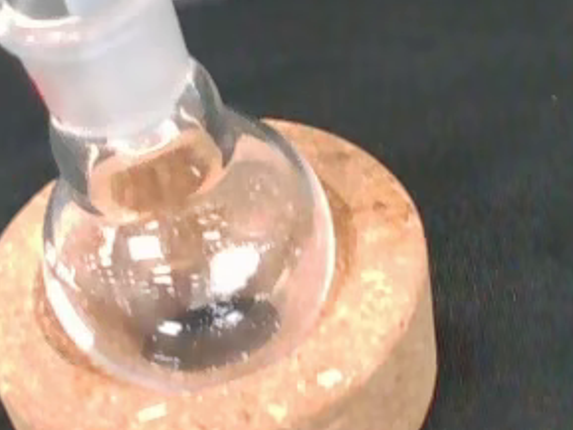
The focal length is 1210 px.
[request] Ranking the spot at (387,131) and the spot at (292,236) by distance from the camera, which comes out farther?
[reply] The spot at (387,131).
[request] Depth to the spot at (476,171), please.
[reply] 25.8 cm.
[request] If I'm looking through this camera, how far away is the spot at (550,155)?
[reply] 25.9 cm.
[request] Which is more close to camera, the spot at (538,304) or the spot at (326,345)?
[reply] The spot at (326,345).
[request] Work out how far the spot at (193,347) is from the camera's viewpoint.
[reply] 18.7 cm.
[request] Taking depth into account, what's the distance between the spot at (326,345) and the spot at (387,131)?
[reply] 9.3 cm.
